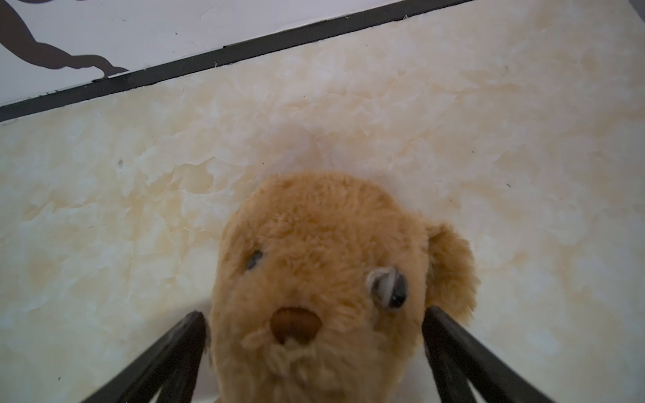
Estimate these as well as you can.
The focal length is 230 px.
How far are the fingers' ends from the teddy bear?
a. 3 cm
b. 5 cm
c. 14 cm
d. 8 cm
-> a
